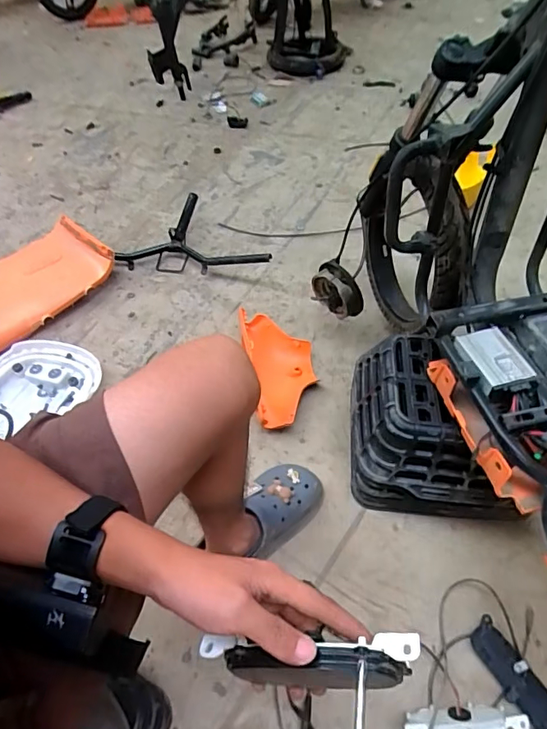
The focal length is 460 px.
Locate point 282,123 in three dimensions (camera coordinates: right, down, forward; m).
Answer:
(0.030, -0.776, 1.493)

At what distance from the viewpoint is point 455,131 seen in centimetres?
56.2

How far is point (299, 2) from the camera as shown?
4.833ft

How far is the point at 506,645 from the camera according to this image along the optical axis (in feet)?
2.133

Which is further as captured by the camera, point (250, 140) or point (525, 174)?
point (250, 140)

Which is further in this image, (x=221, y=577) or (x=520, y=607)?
(x=520, y=607)

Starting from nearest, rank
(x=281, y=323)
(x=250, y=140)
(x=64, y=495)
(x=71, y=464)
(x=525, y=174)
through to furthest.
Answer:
(x=64, y=495), (x=71, y=464), (x=525, y=174), (x=281, y=323), (x=250, y=140)

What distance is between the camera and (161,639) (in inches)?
27.18

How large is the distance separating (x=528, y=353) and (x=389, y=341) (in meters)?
0.200

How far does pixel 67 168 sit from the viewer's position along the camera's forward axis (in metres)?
1.452

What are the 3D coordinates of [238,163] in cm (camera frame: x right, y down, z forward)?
(-10.5, -60.5, 139.7)

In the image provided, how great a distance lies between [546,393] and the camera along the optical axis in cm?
65.5

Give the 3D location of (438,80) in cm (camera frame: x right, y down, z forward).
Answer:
(21.5, -37.2, 60.6)

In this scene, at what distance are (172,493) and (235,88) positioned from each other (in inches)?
61.42

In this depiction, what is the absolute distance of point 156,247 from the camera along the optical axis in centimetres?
119.3

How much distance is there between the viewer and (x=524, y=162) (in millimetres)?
584

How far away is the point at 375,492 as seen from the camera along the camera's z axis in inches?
29.88

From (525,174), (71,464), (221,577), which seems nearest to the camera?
(221,577)

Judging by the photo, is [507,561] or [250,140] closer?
[507,561]

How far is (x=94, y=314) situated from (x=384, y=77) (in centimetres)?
134.1

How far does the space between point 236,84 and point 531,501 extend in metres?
1.570

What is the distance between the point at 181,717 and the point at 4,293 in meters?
0.956

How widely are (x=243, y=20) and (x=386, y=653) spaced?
1990 millimetres
